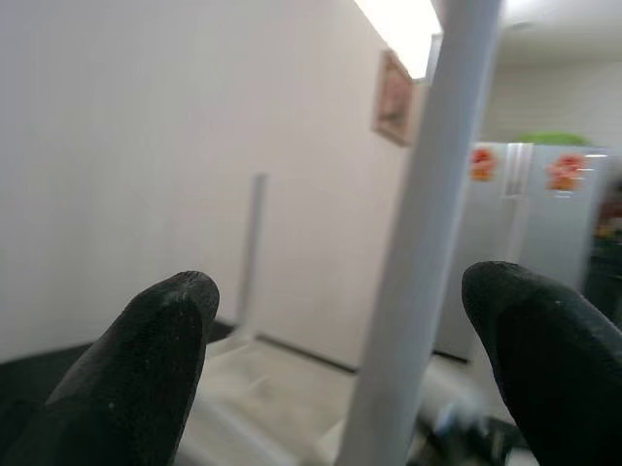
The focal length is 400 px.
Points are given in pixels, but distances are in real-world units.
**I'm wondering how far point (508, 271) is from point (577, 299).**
17 mm

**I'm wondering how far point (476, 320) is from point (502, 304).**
13 mm

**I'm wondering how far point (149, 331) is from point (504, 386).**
70 mm

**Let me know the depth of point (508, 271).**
88 mm

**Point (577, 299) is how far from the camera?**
72 mm

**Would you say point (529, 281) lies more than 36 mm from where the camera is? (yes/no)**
yes

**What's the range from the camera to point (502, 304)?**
82 mm

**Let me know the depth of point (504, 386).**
81 mm

